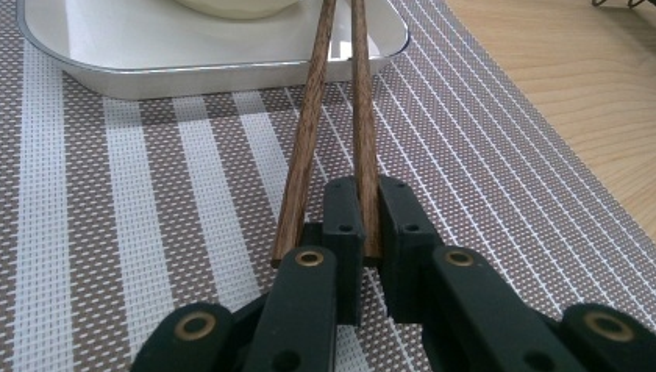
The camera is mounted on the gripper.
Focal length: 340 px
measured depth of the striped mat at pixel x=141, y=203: 4.1in
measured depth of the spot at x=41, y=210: 3.7in
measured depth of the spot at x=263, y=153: 4.9in
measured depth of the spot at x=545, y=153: 6.7in
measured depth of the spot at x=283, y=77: 5.4in
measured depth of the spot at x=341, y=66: 5.3in
